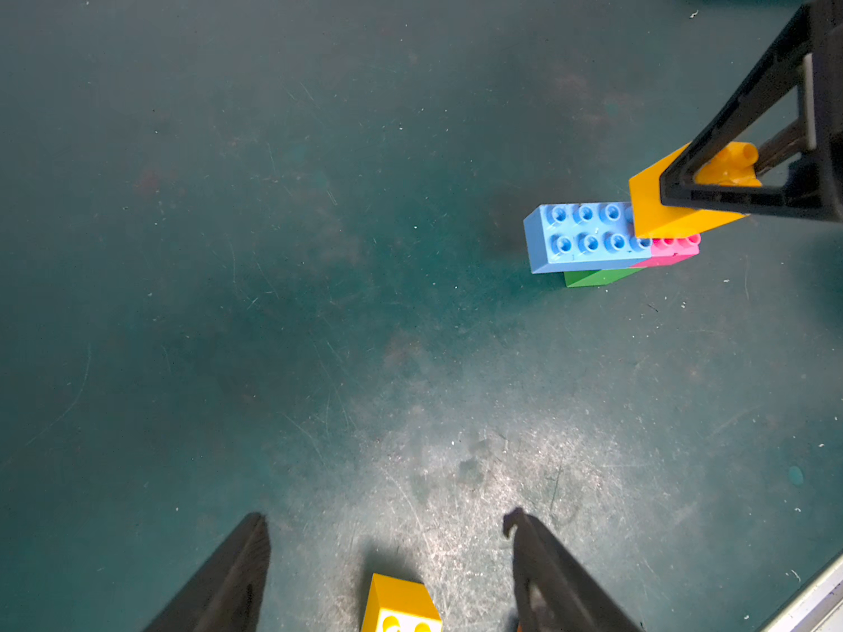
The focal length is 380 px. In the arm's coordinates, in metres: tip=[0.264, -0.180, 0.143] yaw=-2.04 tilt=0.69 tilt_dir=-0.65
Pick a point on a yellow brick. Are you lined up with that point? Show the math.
Yellow brick: pixel (403, 623)
Going straight down, the gripper lands at: (357, 468)
Offset right in the image ≈ 0.021 m
Offset up in the image ≈ -0.061 m
Image right, in the arm's axes = (cos(yaw), sin(yaw)) = (cos(-2.04), sin(-2.04)) = (-0.452, -0.892)
Image up, in the arm's axes = (-sin(yaw), cos(yaw)) = (0.892, -0.452)
Move = offset right · image right + offset up · image up = 0.021 · (-0.452, -0.892) + (-0.061) · (0.892, -0.452) = (-0.064, 0.009) m
Target = tip + move = (0.264, -0.180) + (-0.064, 0.009) = (0.200, -0.171) m
Distance to move = √((-0.064)² + 0.009²) = 0.065 m
Lined up (within 0.02 m)? 0.065 ≥ 0.02, so no
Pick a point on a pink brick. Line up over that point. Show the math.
Pink brick: pixel (671, 250)
Going straight down, the gripper lands at: (357, 468)
Offset right in the image ≈ 0.171 m
Offset up in the image ≈ 0.112 m
Image right, in the arm's axes = (cos(yaw), sin(yaw)) = (cos(-2.04), sin(-2.04)) = (-0.452, -0.892)
Image up, in the arm's axes = (-sin(yaw), cos(yaw)) = (0.892, -0.452)
Move = offset right · image right + offset up · image up = 0.171 · (-0.452, -0.892) + 0.112 · (0.892, -0.452) = (0.023, -0.203) m
Target = tip + move = (0.264, -0.180) + (0.023, -0.203) = (0.287, -0.383) m
Distance to move = √(0.023² + (-0.203)²) = 0.204 m
Lined up to begin with (within 0.02 m)? 0.204 ≥ 0.02, so no
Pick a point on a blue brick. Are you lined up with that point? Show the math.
Blue brick: pixel (579, 236)
Going straight down, the gripper lands at: (357, 468)
Offset right in the image ≈ 0.115 m
Offset up in the image ≈ 0.116 m
Image right, in the arm's axes = (cos(yaw), sin(yaw)) = (cos(-2.04), sin(-2.04)) = (-0.452, -0.892)
Image up, in the arm's axes = (-sin(yaw), cos(yaw)) = (0.892, -0.452)
Move = offset right · image right + offset up · image up = 0.115 · (-0.452, -0.892) + 0.116 · (0.892, -0.452) = (0.051, -0.155) m
Target = tip + move = (0.264, -0.180) + (0.051, -0.155) = (0.315, -0.335) m
Distance to move = √(0.051² + (-0.155)²) = 0.163 m
Lined up (within 0.02 m)? 0.163 ≥ 0.02, so no
